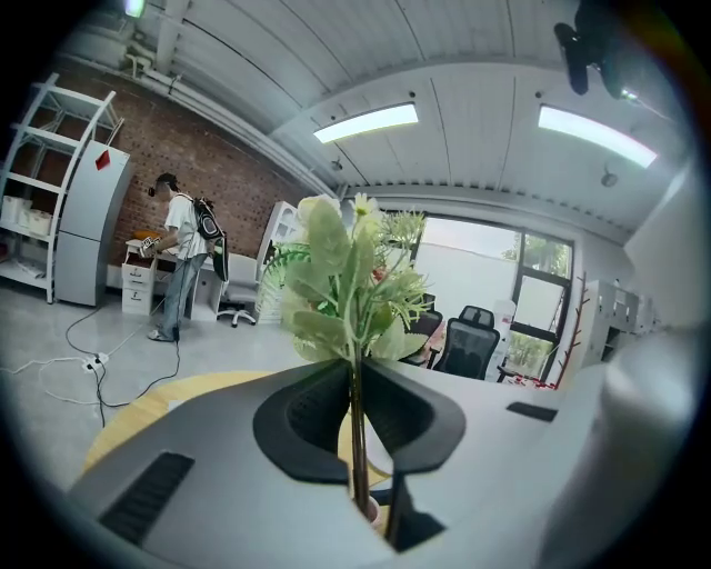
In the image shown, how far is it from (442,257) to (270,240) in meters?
2.82

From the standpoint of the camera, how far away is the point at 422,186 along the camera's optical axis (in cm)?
250.3

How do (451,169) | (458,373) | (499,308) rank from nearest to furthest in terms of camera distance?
1. (458,373)
2. (499,308)
3. (451,169)

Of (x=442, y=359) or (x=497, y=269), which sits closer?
(x=442, y=359)

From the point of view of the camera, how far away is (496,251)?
7.319ft

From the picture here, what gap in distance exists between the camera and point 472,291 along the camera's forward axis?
231.7 cm

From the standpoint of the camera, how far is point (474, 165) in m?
1.62

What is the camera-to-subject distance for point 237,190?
6.638 ft

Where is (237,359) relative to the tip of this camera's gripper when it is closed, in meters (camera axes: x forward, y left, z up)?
(1.174, 1.101, -0.691)

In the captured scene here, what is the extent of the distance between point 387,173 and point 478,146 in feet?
4.91

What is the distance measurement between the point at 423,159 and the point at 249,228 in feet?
9.19

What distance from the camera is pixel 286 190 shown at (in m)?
2.68

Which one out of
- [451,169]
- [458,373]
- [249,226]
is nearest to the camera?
[458,373]

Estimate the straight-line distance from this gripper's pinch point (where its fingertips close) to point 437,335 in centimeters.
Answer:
208.3

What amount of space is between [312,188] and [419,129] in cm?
216.2

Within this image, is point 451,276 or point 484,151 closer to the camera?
point 484,151

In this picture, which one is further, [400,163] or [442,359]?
[400,163]

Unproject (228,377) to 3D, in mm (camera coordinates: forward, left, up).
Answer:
(308, 300, -232)

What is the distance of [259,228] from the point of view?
8.181 feet

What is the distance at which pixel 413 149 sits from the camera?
5.952 ft

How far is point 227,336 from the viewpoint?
5.141 feet

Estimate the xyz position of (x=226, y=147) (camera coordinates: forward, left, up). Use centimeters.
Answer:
(165.0, 183.6, 189.3)

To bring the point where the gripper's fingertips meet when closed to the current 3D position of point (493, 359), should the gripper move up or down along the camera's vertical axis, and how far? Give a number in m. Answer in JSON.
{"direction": "down", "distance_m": 0.854}

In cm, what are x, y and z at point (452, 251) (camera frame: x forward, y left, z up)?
(256.7, -164.6, 47.1)

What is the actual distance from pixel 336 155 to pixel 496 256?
308.4 centimetres

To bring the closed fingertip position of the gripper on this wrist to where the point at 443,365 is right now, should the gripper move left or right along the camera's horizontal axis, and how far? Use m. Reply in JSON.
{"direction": "right", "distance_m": 0.797}

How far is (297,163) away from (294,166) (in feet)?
0.18
